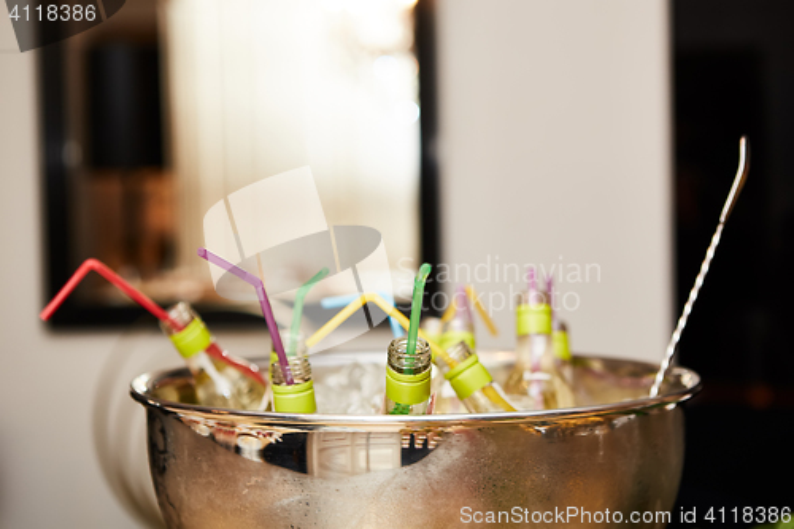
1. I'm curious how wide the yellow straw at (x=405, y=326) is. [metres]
0.006 m
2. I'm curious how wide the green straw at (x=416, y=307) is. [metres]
0.006 m
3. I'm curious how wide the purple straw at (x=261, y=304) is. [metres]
0.006 m
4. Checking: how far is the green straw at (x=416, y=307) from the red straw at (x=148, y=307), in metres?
0.213 m
